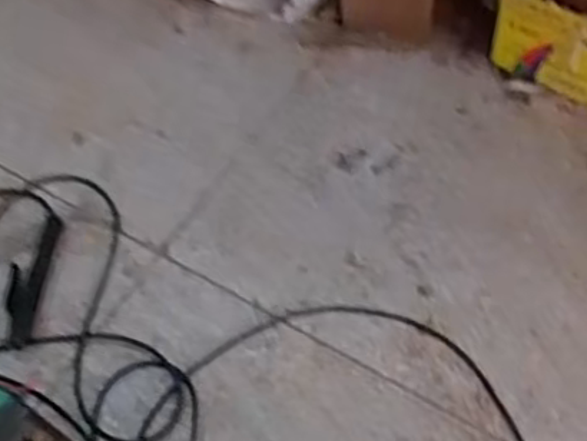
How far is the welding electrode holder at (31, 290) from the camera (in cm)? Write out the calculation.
Edge pixels: (52, 214), (14, 348)
Real size: about 28.5 cm
Apparent size = sqrt((52 - 14)^2 + (348 - 214)^2) = 139 px
Focal length: about 860 px
Distance from the camera = focal length * real size / apparent size = 860 * 28.5 / 139 = 176.3 cm
